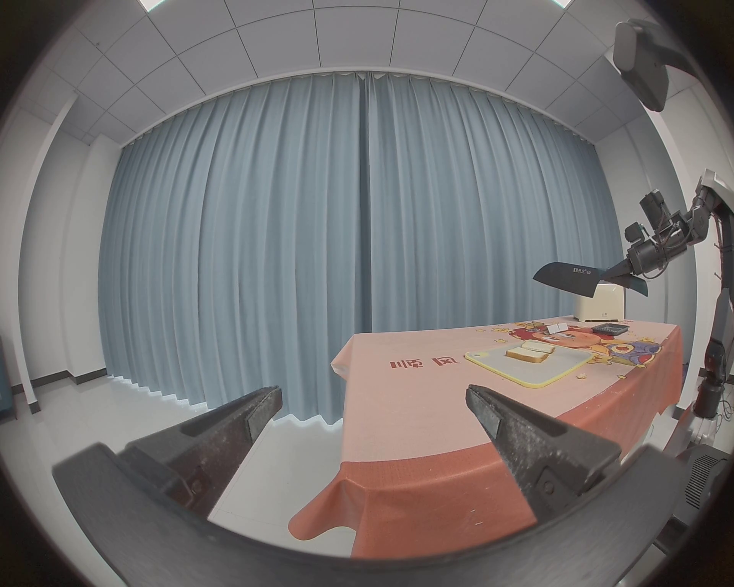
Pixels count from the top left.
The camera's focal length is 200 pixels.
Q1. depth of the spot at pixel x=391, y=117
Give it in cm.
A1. That's 118.4 cm.

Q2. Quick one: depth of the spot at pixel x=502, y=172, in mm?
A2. That's 1202 mm.

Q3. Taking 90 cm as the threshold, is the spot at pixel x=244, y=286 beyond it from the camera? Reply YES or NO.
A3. YES

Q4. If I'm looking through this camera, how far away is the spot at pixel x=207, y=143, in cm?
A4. It's roughly 110.5 cm from the lens.

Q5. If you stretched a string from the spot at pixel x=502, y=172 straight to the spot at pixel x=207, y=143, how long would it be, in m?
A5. approx 2.364 m

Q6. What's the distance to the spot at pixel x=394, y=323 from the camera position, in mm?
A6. I'd estimate 1197 mm.

